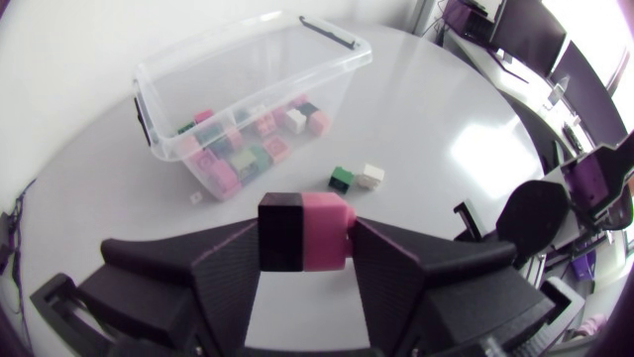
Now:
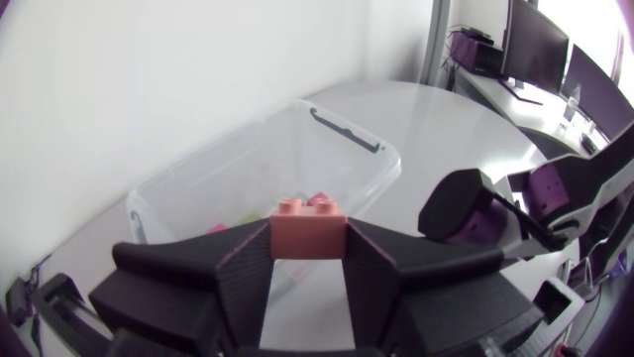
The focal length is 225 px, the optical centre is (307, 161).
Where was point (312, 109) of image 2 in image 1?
[301, 17]
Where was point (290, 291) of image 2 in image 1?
[267, 174]
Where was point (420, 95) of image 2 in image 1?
[406, 43]
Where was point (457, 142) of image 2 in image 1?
[434, 82]
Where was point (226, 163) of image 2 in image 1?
[222, 51]
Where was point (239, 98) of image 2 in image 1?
[234, 19]
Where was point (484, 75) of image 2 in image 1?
[473, 42]
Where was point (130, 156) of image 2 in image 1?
[126, 66]
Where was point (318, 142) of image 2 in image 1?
[304, 44]
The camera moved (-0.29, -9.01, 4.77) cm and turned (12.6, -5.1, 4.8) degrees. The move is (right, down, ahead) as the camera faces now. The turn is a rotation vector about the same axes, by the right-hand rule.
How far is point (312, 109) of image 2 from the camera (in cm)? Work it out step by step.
In image 1: (301, 17)
Lens distortion: too large to triangulate
Depth by eye: about 31.7 cm
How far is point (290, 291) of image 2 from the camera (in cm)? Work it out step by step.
In image 1: (267, 174)
Lens distortion: too large to triangulate
Depth by eye: about 29.0 cm
